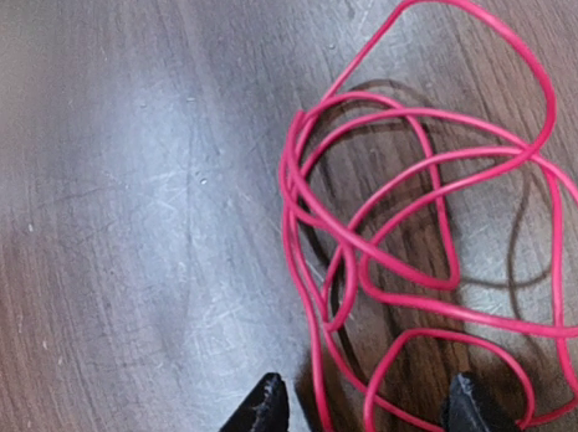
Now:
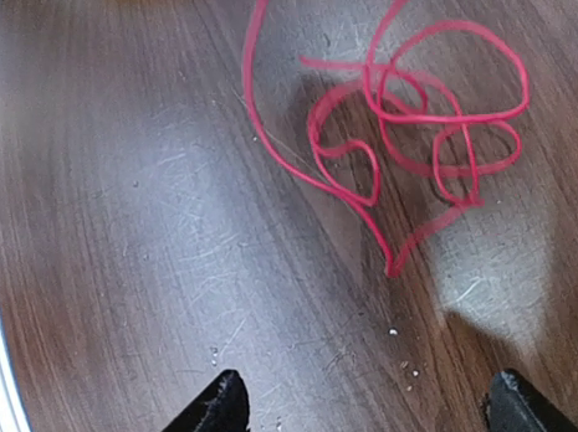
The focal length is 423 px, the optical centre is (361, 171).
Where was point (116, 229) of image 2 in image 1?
[10, 288]
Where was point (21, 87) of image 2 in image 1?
out of view
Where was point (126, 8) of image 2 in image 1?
out of view
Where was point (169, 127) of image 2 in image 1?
[78, 140]
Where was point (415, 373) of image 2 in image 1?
out of view
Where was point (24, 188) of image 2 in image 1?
out of view
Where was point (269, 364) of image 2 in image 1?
out of view
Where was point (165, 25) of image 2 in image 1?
out of view
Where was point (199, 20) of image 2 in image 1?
out of view
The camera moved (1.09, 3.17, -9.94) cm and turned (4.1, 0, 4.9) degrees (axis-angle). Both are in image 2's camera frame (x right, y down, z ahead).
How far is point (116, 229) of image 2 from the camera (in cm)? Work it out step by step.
In image 1: (10, 288)
Lens distortion: too large to triangulate
Estimated depth ≈ 21.5 cm
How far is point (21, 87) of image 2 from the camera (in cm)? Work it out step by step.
In image 1: out of view, so can't triangulate
Estimated depth ≈ 26.1 cm
